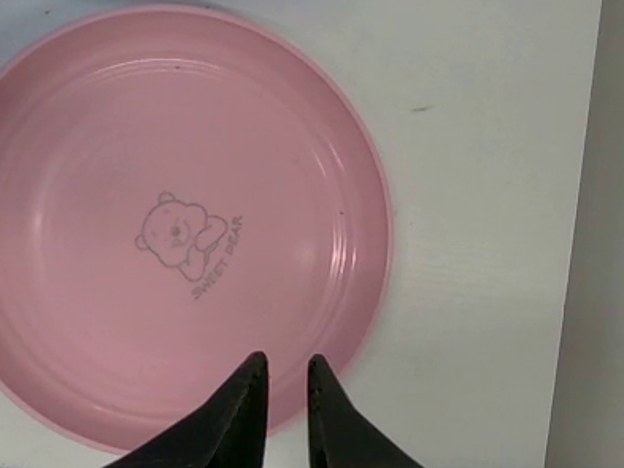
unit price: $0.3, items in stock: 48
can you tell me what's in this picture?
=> a round pink plate with a little bear drawing on it sits on a white surface, with the dark tips of a gripper at the bottom edge.
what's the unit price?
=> $0.3
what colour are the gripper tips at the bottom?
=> black
Out of the spot at 605,165 and the round pink plate near 107,181, which one is the farther away?
=> spot at 605,165
